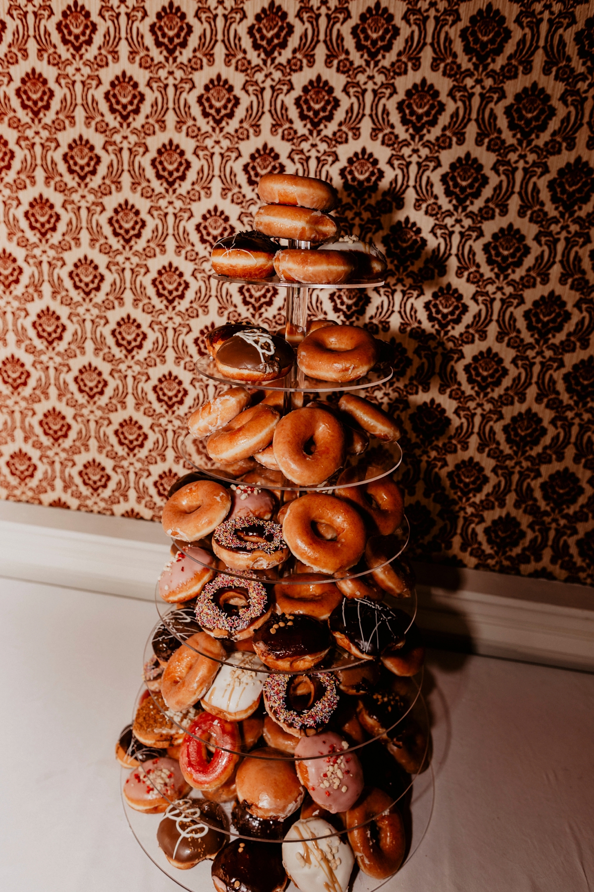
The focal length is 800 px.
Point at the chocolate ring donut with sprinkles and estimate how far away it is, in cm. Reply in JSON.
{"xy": [301, 701], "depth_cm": 92.5}
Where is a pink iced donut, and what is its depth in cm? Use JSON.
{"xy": [329, 771], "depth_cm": 89.9}
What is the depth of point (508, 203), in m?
1.096
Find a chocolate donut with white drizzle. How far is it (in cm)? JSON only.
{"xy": [255, 357], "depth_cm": 82.3}
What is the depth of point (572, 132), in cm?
105.6
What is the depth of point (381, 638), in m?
0.866
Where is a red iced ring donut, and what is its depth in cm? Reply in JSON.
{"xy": [199, 751], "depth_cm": 95.3}
